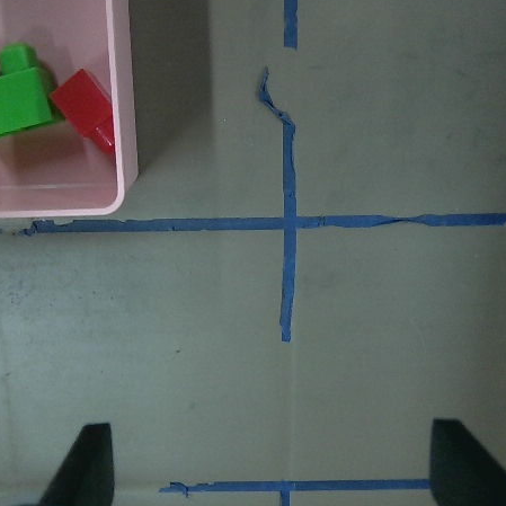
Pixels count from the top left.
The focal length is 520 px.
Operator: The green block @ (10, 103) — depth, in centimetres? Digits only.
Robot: 37.3
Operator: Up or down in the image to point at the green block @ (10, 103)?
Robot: up
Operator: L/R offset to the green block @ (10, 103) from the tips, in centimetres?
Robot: 16.9 left
